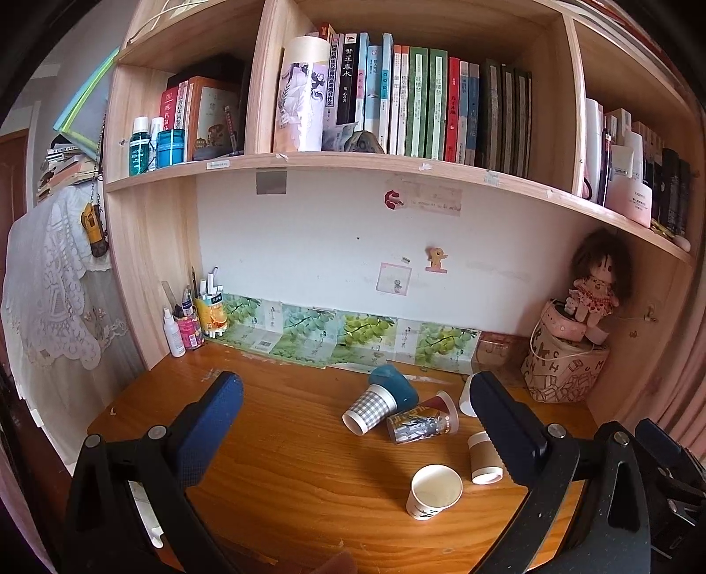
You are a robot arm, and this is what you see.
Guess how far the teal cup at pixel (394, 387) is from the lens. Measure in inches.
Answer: about 20 inches
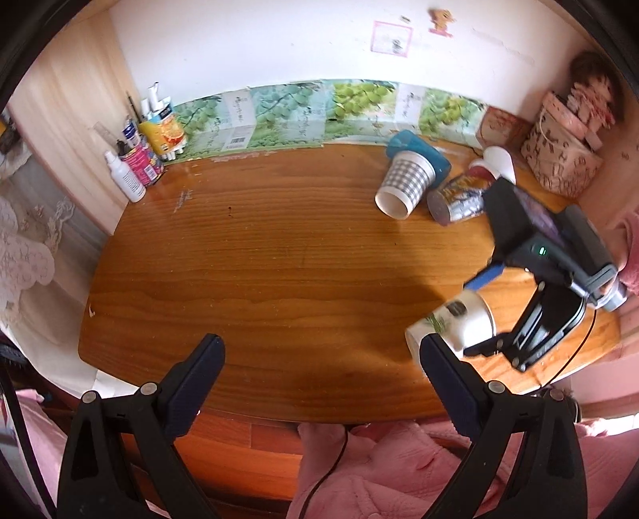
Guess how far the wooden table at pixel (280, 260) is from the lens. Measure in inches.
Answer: about 13 inches
